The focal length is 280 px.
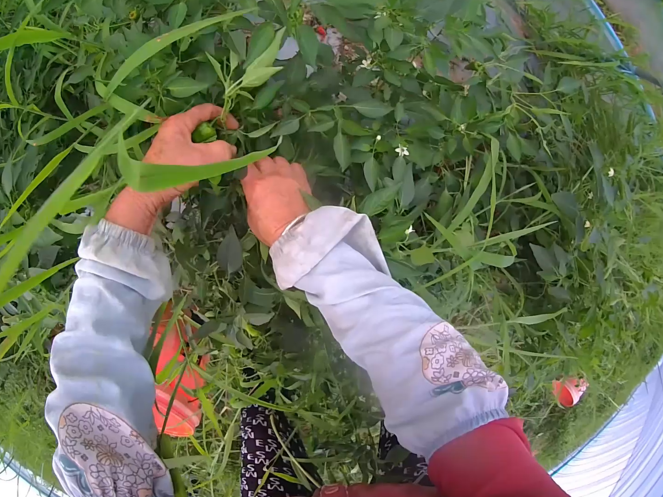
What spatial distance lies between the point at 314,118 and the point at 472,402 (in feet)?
1.108

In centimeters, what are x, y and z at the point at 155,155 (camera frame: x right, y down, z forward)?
(-15.8, -8.2, 20.8)

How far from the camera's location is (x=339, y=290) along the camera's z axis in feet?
0.847

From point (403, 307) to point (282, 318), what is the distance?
0.961 ft

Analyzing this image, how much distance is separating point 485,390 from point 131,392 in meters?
0.276

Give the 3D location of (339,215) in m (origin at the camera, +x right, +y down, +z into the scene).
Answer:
(0.008, -0.034, 0.288)

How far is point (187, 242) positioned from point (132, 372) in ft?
0.788

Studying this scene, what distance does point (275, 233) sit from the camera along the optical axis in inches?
11.38

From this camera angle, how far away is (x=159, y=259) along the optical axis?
0.234m

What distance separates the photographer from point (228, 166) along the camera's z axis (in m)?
0.144

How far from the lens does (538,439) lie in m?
1.614

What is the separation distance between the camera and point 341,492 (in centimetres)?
20.1

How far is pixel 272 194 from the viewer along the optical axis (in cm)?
28.9

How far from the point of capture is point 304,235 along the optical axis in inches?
10.47

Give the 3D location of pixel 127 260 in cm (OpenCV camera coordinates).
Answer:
(-16.0, 1.1, 18.0)

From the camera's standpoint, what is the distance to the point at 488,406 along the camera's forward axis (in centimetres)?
17.9

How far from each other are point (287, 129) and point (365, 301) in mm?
210
